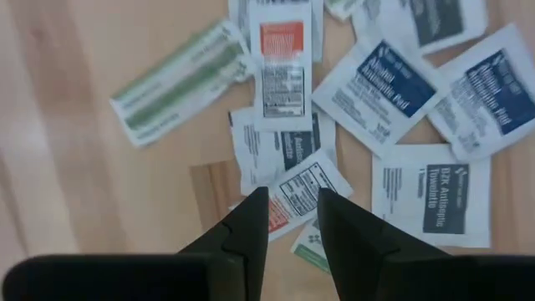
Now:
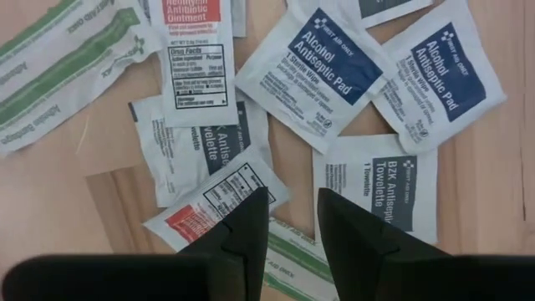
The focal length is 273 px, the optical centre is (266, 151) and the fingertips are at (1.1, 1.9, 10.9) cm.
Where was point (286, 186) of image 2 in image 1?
[348, 184]
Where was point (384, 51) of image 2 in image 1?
[439, 73]
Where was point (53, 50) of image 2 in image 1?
[180, 73]
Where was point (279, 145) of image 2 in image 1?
[344, 149]
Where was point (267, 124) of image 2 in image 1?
[334, 132]
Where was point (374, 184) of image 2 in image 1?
[428, 187]
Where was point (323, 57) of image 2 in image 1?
[384, 78]
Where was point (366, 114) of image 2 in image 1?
[421, 126]
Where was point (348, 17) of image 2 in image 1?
[407, 46]
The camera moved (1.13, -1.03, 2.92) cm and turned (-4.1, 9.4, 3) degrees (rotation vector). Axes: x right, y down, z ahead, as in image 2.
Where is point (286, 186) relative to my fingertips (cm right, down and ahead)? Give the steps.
In image 1: (348, 184)
Lens distortion: small
With the camera's turn undone = (348, 184) rotated by (4.1, -9.4, -3) degrees = (302, 160)
Shift in y = 160 - 186 = -26 px
Pixels from centre = 160 - 151 = 9 px
Depth = (focal length * move down - pixels from centre * move ahead) / shift = (273 * (-1.03) - 9 * 2.92) / (-26) = (-281.19 - 26.28) / (-26) = -307.47 / (-26) = 11.8 cm
Right of the camera = (x - centre x) * depth / focal length = (286 - 266) * 11.8 / 273 = 0.9 cm
Down from the camera = (y - centre y) * depth / focal length = (186 - 151) * 11.8 / 273 = 1.5 cm
Offset = (right, down, depth) - fingertips = (0.9, 1.5, 11.8) - (1.1, 1.9, 10.9) = (-0.2, -0.4, 0.9) cm
Between the fingers? maybe
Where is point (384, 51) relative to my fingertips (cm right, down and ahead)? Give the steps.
In image 1: (439, 73)
Lens distortion: small
With the camera's turn undone = (439, 73) rotated by (4.1, -9.4, -3) degrees = (380, 51)
Shift in x = 380 - 384 = -4 px, too small to triangulate
Depth: about 11.0 cm
Right of the camera = (x - centre x) * depth / focal length = (384 - 266) * 11.0 / 273 = 4.8 cm
Down from the camera = (y - centre y) * depth / focal length = (51 - 151) * 11.0 / 273 = -4.0 cm
Offset = (right, down, depth) - fingertips = (4.8, -4.0, 11.0) - (1.1, 1.9, 10.9) = (3.7, -5.9, 0.1) cm
Between the fingers? no
